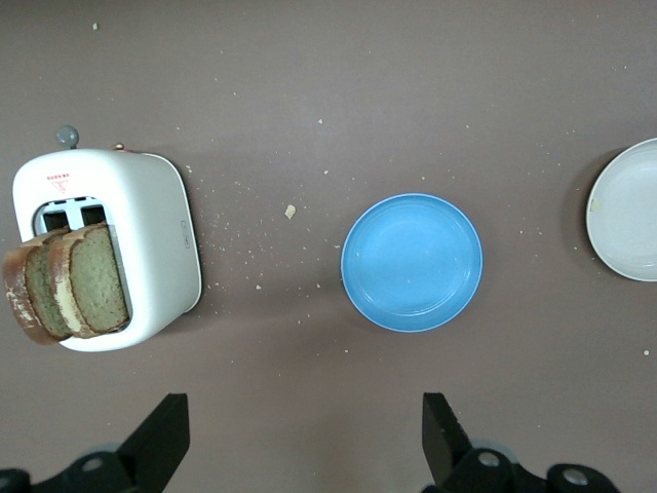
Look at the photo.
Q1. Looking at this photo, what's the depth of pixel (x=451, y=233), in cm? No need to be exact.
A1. Depth: 57 centimeters.

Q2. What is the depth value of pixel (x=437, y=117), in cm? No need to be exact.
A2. Depth: 55 centimeters.

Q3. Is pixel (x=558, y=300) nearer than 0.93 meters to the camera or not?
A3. yes

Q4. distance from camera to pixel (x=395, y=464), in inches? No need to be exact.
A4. It's roughly 25 inches from the lens.

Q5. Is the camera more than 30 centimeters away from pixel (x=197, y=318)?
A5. yes

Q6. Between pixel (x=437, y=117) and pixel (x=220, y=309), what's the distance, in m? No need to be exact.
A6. It's about 0.42 meters.

